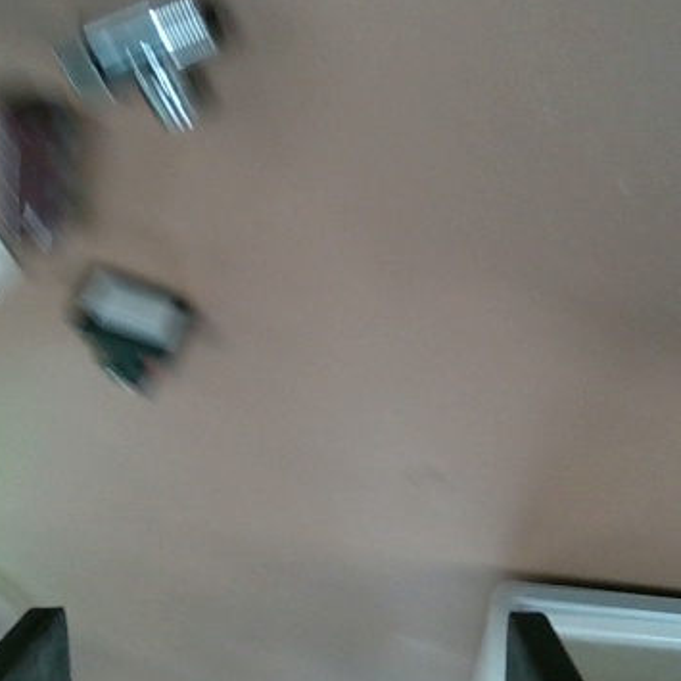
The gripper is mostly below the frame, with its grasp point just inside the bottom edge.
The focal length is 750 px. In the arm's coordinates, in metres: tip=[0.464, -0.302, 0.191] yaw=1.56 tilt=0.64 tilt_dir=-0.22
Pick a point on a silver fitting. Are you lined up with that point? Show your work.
Silver fitting: at (146, 45)
Where the gripper would land if lowered straight down: (378, 210)
Error right in the image ~ -0.080 m
Error up in the image ~ 0.072 m
Image right, in the arm's axes = (cos(yaw), sin(yaw)) = (cos(1.56), sin(1.56)) = (0.011, 1.000)
Image up, in the arm's axes = (-sin(yaw), cos(yaw)) = (-1.000, 0.011)
Move = error right * image right + error up * image up = -0.080 * (0.011, 1.000) + 0.072 * (-1.000, 0.011) = (-0.073, -0.079) m
Target = tip + move = (0.464, -0.302) + (-0.073, -0.079) = (0.391, -0.381) m
Length of the move = sqrt((-0.073)**2 + (-0.079)**2) = 0.108 m
Lined up (within 0.02 m)? 0.108 >= 0.02, so no
